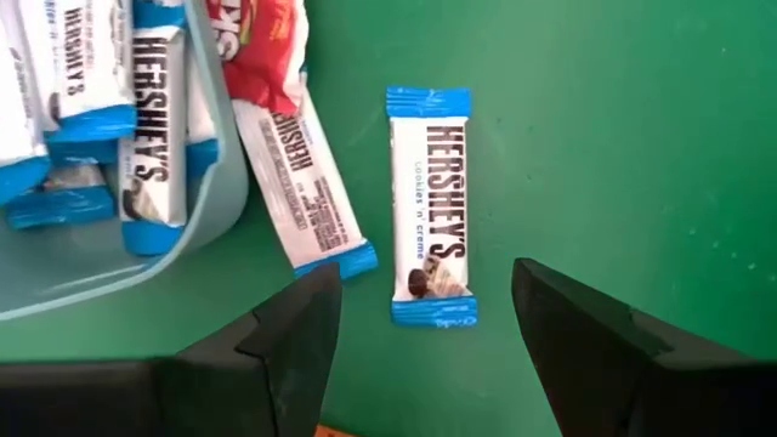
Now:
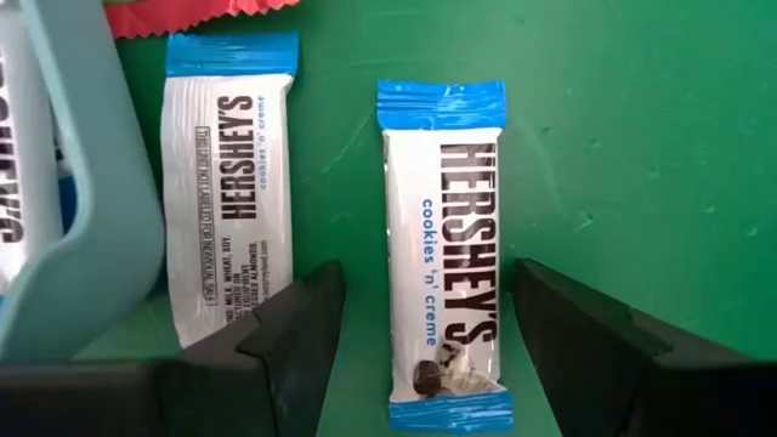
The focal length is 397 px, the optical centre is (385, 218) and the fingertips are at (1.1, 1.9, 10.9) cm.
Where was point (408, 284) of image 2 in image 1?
[405, 217]
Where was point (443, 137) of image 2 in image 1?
[429, 122]
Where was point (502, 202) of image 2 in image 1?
[468, 166]
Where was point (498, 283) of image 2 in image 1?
[466, 218]
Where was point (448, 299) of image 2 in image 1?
[432, 227]
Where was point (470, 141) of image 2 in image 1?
[446, 124]
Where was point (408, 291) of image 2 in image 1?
[405, 222]
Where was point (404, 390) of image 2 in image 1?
[403, 291]
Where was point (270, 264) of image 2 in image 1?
[332, 192]
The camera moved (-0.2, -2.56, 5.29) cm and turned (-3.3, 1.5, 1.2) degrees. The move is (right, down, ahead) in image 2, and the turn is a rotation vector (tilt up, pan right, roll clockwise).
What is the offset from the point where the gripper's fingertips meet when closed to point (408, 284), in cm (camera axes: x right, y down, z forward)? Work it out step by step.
Same point in image 1: (405, 217)
Lens distortion: small
Without the rotation = (405, 217) rotated by (3.3, -1.5, -1.2) degrees = (394, 194)
Disparity in y = 194 - 284 = -90 px
Pixels from centre = 194 - 218 = -24 px
Depth = (focal length * move down - pixels from centre * move ahead) / disparity = (397 * (-2.56) - (-24) * 5.29) / (-90) = (-1016.32 - (-126.96)) / (-90) = -889.36 / (-90) = 9.9 cm
Right of the camera = (x - centre x) * depth / focal length = (408 - 385) * 9.9 / 397 = 0.6 cm
Down from the camera = (y - centre y) * depth / focal length = (284 - 218) * 9.9 / 397 = 1.6 cm
Offset = (right, down, depth) - fingertips = (0.6, 1.6, 9.9) - (1.1, 1.9, 10.9) = (-0.5, -0.3, -1.0) cm
Between the fingers? yes
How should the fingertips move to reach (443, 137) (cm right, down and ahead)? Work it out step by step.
Same point in image 1: (429, 122)
Lens distortion: small
Without the rotation = (429, 122) rotated by (3.3, -1.5, -1.2) degrees = (417, 97)
Disparity in y = 97 - 137 = -40 px
Pixels from centre = 97 - 218 = -121 px
Depth = (focal length * move down - pixels from centre * move ahead) / disparity = (397 * (-2.56) - (-121) * 5.29) / (-40) = (-1016.32 - (-640.09)) / (-40) = -376.23 / (-40) = 9.4 cm
Right of the camera = (x - centre x) * depth / focal length = (443 - 385) * 9.4 / 397 = 1.4 cm
Down from the camera = (y - centre y) * depth / focal length = (137 - 218) * 9.4 / 397 = -1.9 cm
Offset = (right, down, depth) - fingertips = (1.4, -1.9, 9.4) - (1.1, 1.9, 10.9) = (0.3, -3.8, -1.5) cm
Between the fingers? no
